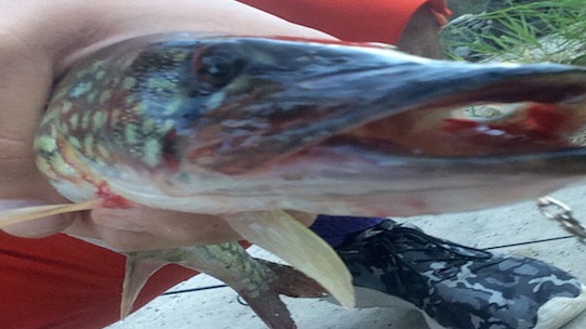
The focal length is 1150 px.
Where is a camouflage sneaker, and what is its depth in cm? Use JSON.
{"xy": [462, 287], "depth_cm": 100.1}
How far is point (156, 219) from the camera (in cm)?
68.9
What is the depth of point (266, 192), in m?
0.594
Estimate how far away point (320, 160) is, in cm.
57.3
